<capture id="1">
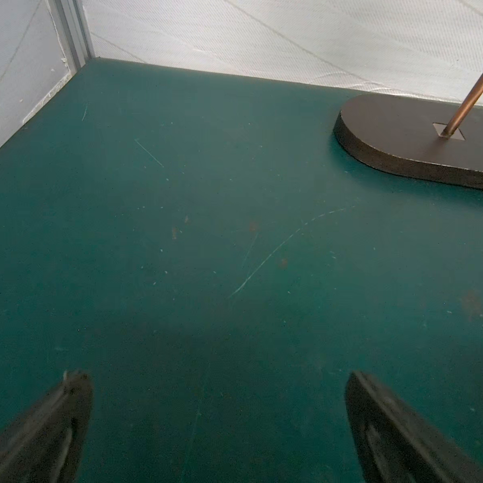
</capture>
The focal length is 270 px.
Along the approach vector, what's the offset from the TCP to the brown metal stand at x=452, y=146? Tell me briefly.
20.3 centimetres along the approach axis.
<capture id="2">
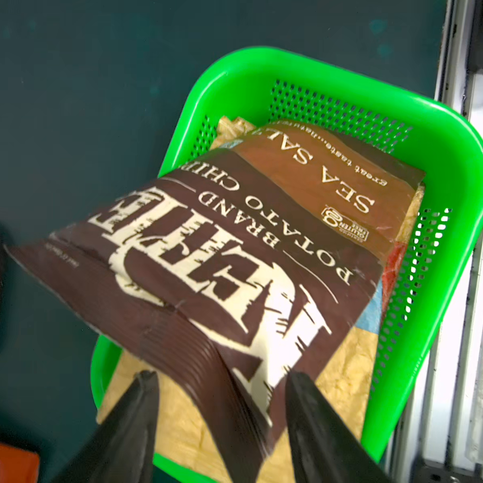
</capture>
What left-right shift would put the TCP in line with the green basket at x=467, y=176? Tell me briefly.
Roughly 19.5 centimetres right.
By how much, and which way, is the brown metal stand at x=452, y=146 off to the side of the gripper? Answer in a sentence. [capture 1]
I'd say 22.3 centimetres right.
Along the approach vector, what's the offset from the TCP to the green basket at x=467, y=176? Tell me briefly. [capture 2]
15.0 centimetres forward.
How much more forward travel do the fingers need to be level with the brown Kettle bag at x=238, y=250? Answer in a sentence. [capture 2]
It's 7.1 centimetres.
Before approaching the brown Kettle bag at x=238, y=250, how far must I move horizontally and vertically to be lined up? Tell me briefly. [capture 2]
Approximately 0.9 centimetres right and 1.1 centimetres up.
